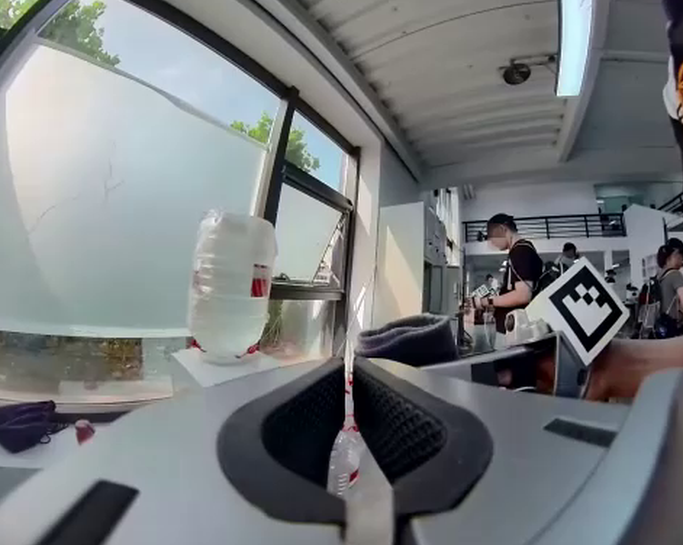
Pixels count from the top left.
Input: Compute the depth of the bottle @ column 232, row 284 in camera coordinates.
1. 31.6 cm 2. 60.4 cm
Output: 2. 60.4 cm
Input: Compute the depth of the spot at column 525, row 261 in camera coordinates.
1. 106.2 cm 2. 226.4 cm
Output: 1. 106.2 cm
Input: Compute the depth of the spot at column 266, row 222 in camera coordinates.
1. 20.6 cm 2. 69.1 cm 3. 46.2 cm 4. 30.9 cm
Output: 2. 69.1 cm
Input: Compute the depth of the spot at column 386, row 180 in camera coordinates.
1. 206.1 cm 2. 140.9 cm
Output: 1. 206.1 cm
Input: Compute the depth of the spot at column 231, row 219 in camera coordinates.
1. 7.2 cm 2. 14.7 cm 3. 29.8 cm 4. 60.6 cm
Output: 4. 60.6 cm
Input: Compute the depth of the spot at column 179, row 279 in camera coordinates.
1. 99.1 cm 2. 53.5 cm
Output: 1. 99.1 cm
